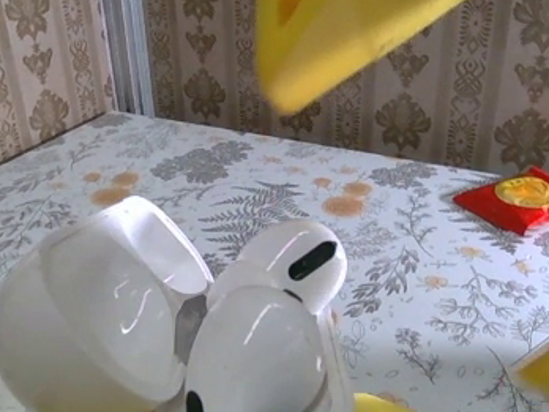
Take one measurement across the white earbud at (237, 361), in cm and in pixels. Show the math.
True span ~ 1.4 cm
Edge pixels: (190, 361), (322, 361)
Apparent span = 322 - 190 = 132 px
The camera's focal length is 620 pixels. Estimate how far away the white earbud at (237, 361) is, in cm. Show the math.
Depth = focal length * true span / apparent span = 620 * 1.4 / 132 = 6.6 cm
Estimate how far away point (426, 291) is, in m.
0.478
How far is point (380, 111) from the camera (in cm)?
74.9
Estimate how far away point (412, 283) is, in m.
0.489
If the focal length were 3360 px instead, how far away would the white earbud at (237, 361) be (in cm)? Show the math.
Depth = focal length * true span / apparent span = 3360 * 1.4 / 132 = 35.6 cm
